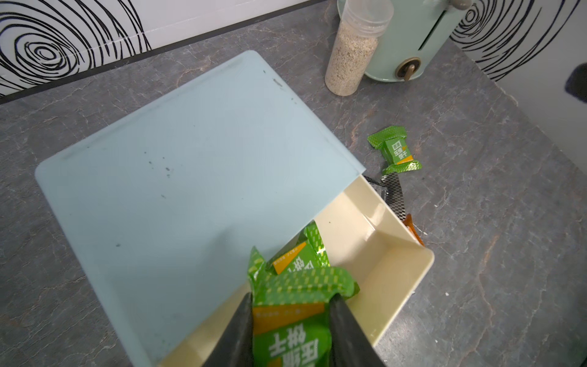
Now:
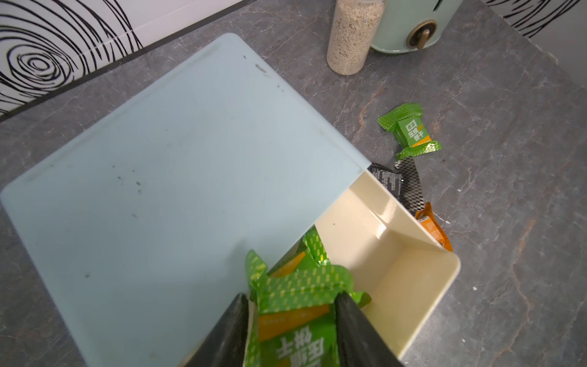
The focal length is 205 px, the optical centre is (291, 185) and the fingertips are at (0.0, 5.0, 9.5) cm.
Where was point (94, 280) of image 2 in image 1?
[122, 249]
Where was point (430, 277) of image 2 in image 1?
[408, 271]
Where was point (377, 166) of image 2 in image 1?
[366, 178]
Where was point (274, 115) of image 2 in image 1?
[288, 122]
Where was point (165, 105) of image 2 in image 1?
[195, 105]
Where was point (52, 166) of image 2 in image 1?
[88, 147]
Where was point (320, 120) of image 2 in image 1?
[324, 130]
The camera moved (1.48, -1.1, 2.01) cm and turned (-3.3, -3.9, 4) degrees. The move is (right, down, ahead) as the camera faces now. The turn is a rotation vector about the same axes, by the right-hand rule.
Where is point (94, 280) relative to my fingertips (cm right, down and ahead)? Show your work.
Same point in image 1: (122, 249)
Lens distortion: small
Corrected for the turn = (122, 249) rotated by (3.3, 3.9, -4) degrees = (151, 244)
Shift in x = 151 - 94 = 57 px
Pixels from centre = 151 - 291 = -140 px
Depth = (focal length * move right - pixels from centre * move ahead) / shift = (205 * 1.48 - (-140) * 2.01) / 57 = (303.4 - (-281.4)) / 57 = 584.8 / 57 = 10.3 cm
Right of the camera ~ -9.9 cm
Down from the camera ~ 4.4 cm
From the fingertips = (right, down, depth) - fingertips = (-9.9, 4.4, 10.3) - (0.0, 5.0, 9.5) = (-9.9, -0.6, 0.8) cm
Between the fingers? no
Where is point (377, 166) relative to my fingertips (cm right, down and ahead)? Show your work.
Same point in image 1: (366, 178)
Lens distortion: small
Corrected for the turn = (366, 178) rotated by (3.3, 3.9, -4) degrees = (381, 160)
Shift in y = 160 - 166 = -6 px, too small to triangulate
Depth ~ 28.1 cm
Right of the camera ~ 11.8 cm
Down from the camera ~ -2.4 cm
From the fingertips = (right, down, depth) - fingertips = (11.8, -2.4, 28.1) - (0.0, 5.0, 9.5) = (11.8, -7.4, 18.6) cm
Between the fingers? no
